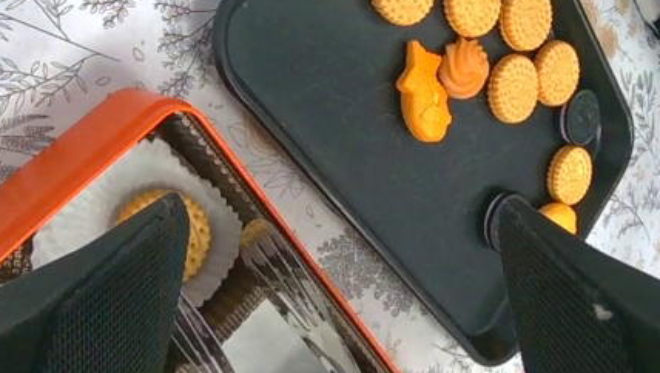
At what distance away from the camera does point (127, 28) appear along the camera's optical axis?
0.308 metres

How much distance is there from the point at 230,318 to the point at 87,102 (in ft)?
0.399

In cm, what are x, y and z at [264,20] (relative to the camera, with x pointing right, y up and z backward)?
(-3.5, 8.9, -34.8)

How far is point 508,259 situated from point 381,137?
27.3 centimetres

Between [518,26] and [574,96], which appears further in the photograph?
[574,96]

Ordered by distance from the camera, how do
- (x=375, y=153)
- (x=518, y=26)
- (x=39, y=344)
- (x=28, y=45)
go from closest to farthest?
1. (x=39, y=344)
2. (x=28, y=45)
3. (x=375, y=153)
4. (x=518, y=26)

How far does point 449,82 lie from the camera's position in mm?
426

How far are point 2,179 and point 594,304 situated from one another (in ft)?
0.880

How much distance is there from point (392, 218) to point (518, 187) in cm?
12.7

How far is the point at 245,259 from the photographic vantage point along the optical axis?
338 mm

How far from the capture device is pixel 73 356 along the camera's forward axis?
0.092m

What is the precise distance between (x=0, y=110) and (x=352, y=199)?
7.94 inches

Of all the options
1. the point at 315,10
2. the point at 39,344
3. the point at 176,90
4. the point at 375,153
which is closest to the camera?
the point at 39,344

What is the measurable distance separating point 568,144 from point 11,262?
0.401 metres

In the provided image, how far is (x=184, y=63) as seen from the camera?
32.8 centimetres

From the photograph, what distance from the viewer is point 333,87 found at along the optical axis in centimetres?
38.4

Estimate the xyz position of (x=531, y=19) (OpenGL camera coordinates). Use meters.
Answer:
(0.143, 0.118, -0.454)

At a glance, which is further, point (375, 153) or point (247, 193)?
point (375, 153)

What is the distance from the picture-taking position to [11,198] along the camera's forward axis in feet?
0.898

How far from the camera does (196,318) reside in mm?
331

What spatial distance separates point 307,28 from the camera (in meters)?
0.365

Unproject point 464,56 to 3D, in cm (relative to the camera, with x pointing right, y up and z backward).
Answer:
(8.8, 8.5, -42.4)

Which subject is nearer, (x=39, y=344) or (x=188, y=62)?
(x=39, y=344)
